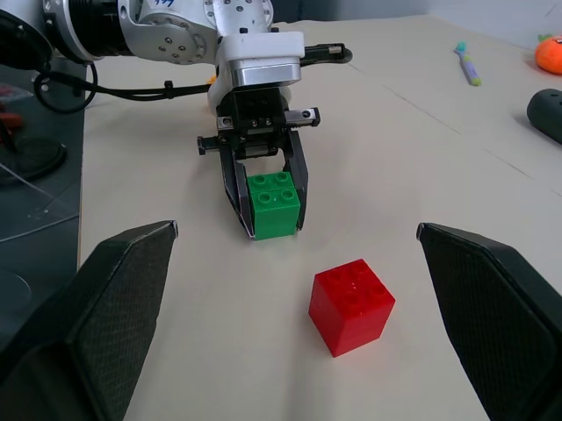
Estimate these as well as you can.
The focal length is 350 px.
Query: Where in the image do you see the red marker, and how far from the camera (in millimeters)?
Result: This image doesn't seem to have a red marker in it.
Query: Which is farther away in this picture, the red cube at (351, 306) or the surface at (278, 146)?
Result: The more distant is the surface at (278, 146).
Query: Which object has the greater depth, the surface at (515, 274) or the surface at (281, 89)?
Result: My answer is the surface at (281, 89).
Query: Distance from camera: which is greater, the surface at (252, 205) or the surface at (344, 289)?
Result: The surface at (252, 205), I'd say.
